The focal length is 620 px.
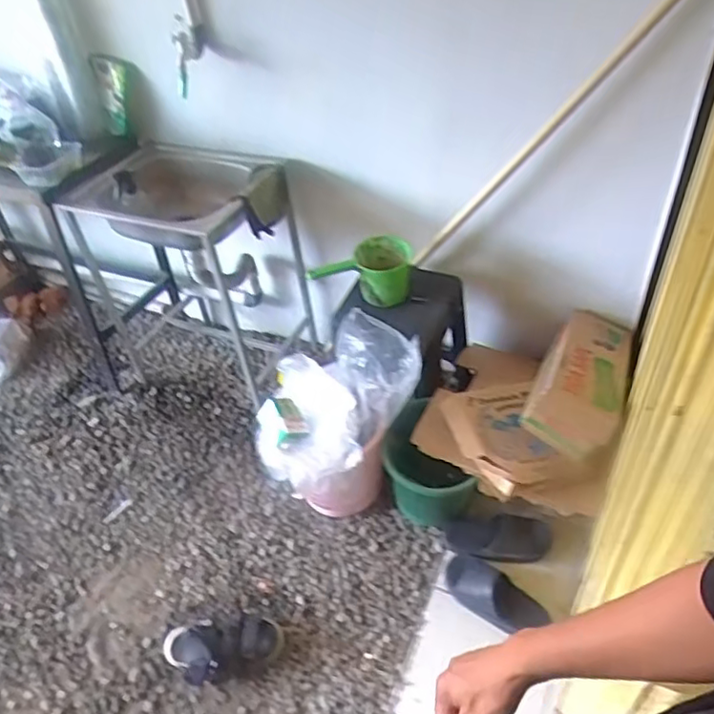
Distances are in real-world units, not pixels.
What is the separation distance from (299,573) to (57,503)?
28.24 inches

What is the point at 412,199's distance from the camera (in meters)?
2.847

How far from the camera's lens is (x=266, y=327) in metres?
2.126

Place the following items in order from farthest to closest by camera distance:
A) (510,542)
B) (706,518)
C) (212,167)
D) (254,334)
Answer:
(254,334) → (212,167) → (510,542) → (706,518)

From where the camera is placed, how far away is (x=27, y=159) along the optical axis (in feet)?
4.951

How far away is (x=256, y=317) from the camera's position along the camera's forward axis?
6.862 feet

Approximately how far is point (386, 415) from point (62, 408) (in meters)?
1.139

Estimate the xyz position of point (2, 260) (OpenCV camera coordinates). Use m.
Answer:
(-1.321, -0.361, 2.295)

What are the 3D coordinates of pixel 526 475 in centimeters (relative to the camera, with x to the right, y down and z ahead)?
(36.4, 25.5, 132.3)

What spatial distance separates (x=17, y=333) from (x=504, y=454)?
1.690 metres

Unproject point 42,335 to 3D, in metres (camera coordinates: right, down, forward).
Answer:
(-1.107, -0.076, 2.168)

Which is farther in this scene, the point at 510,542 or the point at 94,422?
the point at 94,422

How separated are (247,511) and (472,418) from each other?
0.659m

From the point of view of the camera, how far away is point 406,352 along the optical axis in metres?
1.449

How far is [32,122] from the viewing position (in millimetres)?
1590

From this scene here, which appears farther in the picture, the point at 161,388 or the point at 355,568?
the point at 161,388

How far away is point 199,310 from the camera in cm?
218.7

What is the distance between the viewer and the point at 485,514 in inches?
59.46

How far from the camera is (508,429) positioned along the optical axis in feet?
4.568

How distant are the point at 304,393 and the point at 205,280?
0.503 metres

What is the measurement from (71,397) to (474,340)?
1283 mm

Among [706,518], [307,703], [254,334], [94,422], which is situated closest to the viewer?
[706,518]

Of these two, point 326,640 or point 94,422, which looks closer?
point 326,640
